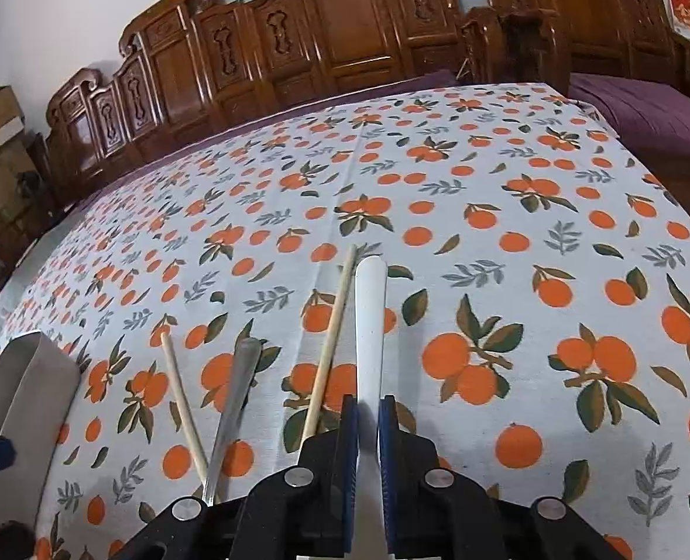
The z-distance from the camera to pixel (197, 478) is 0.158m.
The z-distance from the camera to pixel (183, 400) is 0.198m.
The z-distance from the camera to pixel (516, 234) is 0.222m.
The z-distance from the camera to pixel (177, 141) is 1.312m.
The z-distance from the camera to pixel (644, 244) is 0.182m.
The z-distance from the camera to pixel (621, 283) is 0.168m.
